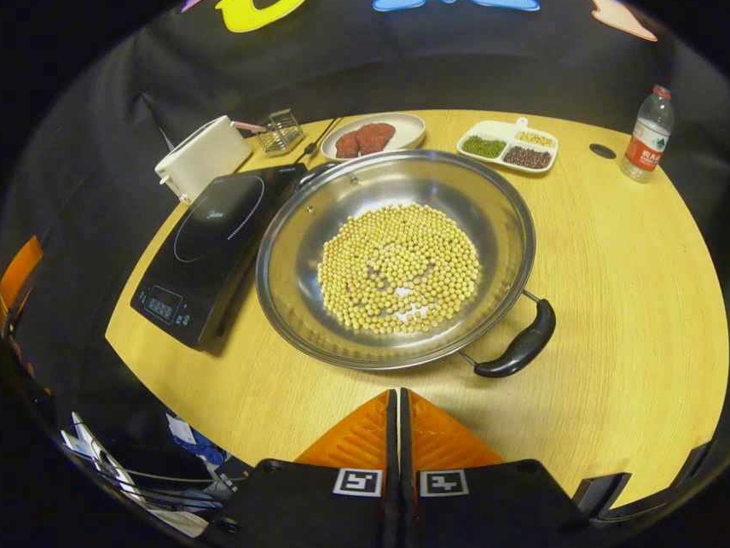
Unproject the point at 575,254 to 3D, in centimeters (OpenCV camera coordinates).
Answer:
(23.9, -2.7, 24.5)

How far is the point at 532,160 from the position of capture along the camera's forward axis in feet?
1.086

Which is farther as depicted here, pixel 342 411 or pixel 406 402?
pixel 342 411

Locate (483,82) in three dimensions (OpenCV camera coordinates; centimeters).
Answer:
(24.2, -49.3, 42.5)

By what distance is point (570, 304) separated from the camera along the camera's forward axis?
21.9 cm

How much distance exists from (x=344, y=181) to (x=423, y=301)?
195 millimetres

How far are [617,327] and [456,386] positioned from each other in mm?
184

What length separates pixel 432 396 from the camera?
0.219 m

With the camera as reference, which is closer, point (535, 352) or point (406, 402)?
point (406, 402)

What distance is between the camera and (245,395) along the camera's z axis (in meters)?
0.275

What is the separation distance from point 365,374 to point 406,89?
67.6 centimetres

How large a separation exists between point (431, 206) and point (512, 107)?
0.447 m

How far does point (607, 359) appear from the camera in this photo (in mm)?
173

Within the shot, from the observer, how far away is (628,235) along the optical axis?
22.8 centimetres

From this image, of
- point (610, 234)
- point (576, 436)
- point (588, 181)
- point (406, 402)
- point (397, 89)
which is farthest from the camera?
point (397, 89)

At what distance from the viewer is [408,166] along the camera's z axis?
1.006 ft

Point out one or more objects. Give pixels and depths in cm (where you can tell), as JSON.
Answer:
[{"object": "bench", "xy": [620, 291], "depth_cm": 20.1}, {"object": "pot", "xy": [398, 257], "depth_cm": 29.7}, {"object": "bottle", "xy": [645, 135]}]

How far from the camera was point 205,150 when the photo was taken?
504 millimetres
